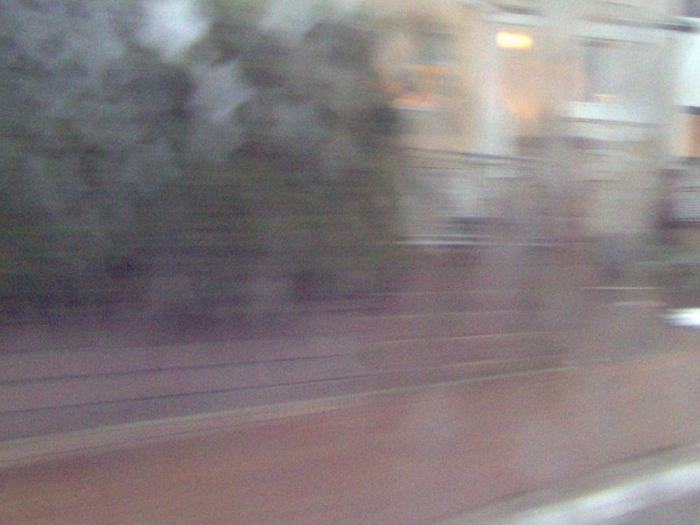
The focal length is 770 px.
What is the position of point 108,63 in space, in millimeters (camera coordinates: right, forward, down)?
(-1234, 3813, -974)

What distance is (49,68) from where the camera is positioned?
361 centimetres

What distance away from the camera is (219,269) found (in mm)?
4288

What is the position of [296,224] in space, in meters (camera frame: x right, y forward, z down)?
(-0.32, 4.52, -0.22)

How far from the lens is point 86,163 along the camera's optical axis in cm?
371

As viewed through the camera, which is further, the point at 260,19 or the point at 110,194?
the point at 260,19

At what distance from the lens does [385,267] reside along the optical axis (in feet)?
16.5

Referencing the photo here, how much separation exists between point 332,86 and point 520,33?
9381 millimetres

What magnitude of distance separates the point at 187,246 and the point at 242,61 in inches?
41.0

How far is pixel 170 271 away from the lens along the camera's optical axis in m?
4.06

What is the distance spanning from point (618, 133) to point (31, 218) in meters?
10.6

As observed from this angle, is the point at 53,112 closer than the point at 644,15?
Yes

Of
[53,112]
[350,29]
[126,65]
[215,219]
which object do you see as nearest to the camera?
[53,112]

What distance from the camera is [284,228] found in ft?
14.5

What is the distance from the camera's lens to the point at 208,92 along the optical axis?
13.4ft

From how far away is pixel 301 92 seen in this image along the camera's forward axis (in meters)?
4.47

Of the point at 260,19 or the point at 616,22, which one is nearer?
the point at 260,19

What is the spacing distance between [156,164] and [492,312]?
293 centimetres

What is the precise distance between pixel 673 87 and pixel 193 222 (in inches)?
479

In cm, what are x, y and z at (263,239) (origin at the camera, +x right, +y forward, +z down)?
(-50, 435, -13)

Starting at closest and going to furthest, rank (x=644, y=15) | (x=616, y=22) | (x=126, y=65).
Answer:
(x=126, y=65) < (x=616, y=22) < (x=644, y=15)

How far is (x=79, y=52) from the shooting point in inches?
145

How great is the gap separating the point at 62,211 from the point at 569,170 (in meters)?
4.10
